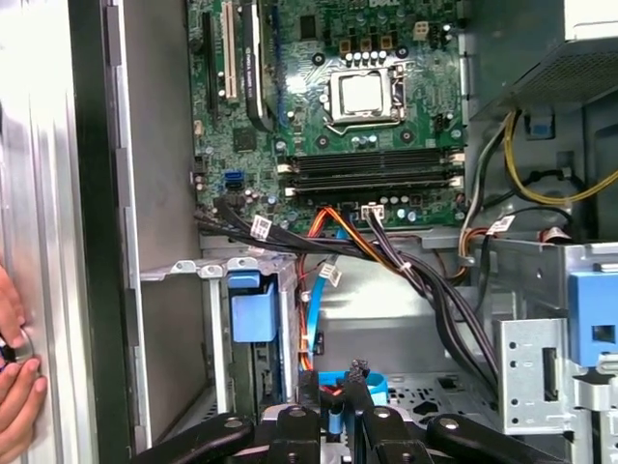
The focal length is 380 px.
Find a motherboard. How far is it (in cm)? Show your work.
Position in the image: (326, 101)
Endpoints: (193, 115), (462, 115)
Apparent size = 462 - 193 = 269 px
Actual size ≈ 24.4 cm
Depth = focal length * actual size / apparent size = 380 * 24.4 / 269 = 34.5 cm
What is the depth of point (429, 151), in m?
0.333
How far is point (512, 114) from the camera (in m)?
0.322
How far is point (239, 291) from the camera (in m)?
0.217
